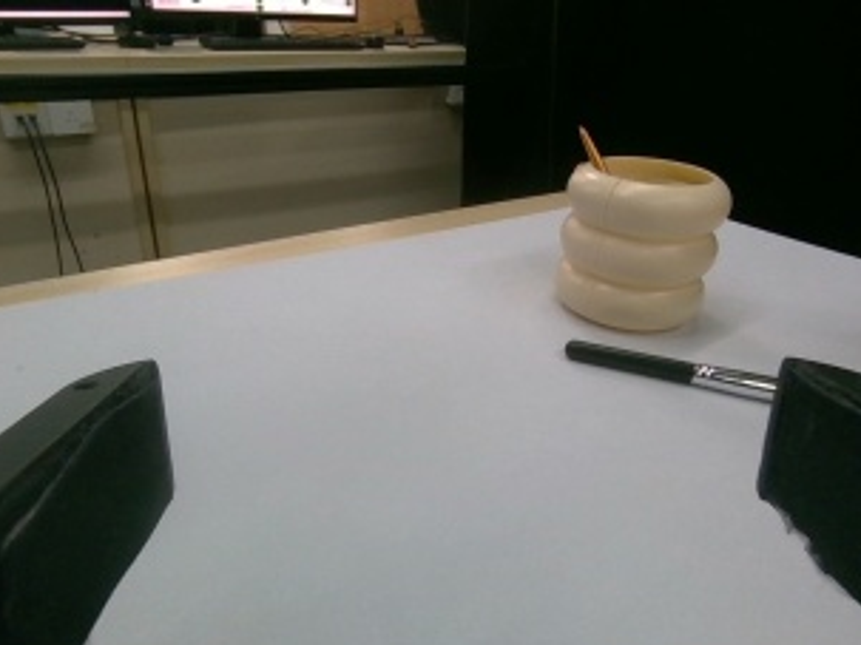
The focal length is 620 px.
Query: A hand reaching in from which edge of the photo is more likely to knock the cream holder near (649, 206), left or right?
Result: right
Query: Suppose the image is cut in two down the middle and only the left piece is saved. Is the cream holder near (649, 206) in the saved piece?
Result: no
